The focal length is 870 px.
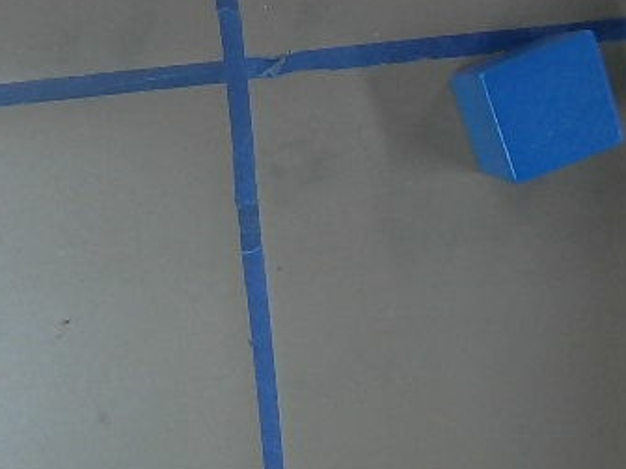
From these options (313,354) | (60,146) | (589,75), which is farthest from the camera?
(313,354)

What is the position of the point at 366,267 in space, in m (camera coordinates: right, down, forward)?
(0.025, 0.016, 0.421)

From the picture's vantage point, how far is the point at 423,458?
0.440m

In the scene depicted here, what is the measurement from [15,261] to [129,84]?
0.099 meters

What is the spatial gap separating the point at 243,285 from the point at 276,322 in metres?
0.025

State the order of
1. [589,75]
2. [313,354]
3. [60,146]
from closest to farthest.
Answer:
[589,75], [60,146], [313,354]

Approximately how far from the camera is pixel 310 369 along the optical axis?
0.426 metres

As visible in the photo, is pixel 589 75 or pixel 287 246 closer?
pixel 589 75

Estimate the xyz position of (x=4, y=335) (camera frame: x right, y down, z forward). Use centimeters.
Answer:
(-14.9, 4.9, 40.8)

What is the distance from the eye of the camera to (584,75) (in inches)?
14.36

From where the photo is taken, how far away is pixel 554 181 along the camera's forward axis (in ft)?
1.388

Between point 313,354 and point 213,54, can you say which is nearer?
point 213,54

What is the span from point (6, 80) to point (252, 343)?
16.7 cm

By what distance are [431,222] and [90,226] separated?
0.162m

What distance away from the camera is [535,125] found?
36.6cm

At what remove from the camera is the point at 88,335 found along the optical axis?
412 mm

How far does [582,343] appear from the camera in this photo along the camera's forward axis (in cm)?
43.8

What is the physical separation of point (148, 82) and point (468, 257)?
172 millimetres

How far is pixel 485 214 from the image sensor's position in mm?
422

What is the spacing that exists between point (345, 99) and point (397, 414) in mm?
157

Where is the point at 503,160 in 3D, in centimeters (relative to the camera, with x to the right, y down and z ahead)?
(7.9, -3.0, 37.3)

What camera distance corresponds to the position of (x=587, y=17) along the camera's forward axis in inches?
16.22
